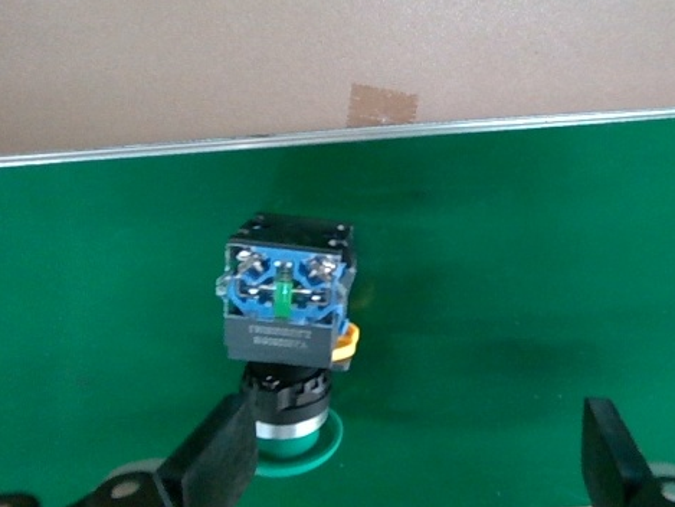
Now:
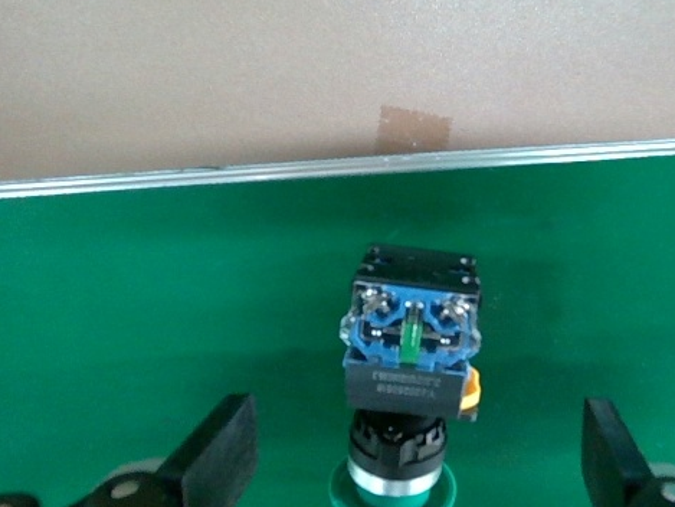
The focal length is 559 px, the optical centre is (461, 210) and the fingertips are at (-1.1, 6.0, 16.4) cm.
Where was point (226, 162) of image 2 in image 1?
[203, 136]
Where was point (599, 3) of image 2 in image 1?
out of view
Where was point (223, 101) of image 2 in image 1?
[201, 81]
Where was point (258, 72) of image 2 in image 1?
[234, 53]
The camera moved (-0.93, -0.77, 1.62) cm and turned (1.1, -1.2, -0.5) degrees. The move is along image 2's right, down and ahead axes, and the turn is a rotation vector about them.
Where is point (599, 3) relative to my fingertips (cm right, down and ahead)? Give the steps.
In image 1: out of view, so can't triangulate
Depth by eye ≈ 21.7 cm
Right of the camera = (x − centre x) × depth ÷ focal length = (599 − 461) × 21.7 ÷ 559 = 5.4 cm
Down from the camera = (y − centre y) × depth ÷ focal length = (3 − 210) × 21.7 ÷ 559 = -8.0 cm
From the fingertips = (right, down, depth) − fingertips = (5.4, -8.0, 21.7) − (-1.1, 6.0, 16.4) = (6.5, -14.0, 5.3) cm
Between the fingers? no
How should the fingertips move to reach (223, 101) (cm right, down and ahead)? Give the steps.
In image 1: (201, 81)
Lens distortion: small
Without the rotation = (201, 81) rotated by (-1.1, 1.2, 0.5) degrees = (217, 91)
Shift in y = 91 − 101 = -10 px
Pixels from centre = 91 − 210 = -119 px
Depth = (focal length × move down − pixels from centre × move ahead) ÷ shift = (559 × (-0.77) − (-119) × 1.62) ÷ (-10) = (-430.43 − (-192.78)) ÷ (-10) = -237.65 ÷ (-10) = 23.8 cm
Right of the camera = (x − centre x) × depth ÷ focal length = (223 − 461) × 23.8 ÷ 559 = -10.1 cm
Down from the camera = (y − centre y) × depth ÷ focal length = (101 − 210) × 23.8 ÷ 559 = -4.6 cm
From the fingertips = (right, down, depth) − fingertips = (-10.1, -4.6, 23.8) − (-1.1, 6.0, 16.4) = (-9.0, -10.6, 7.4) cm
Between the fingers? no
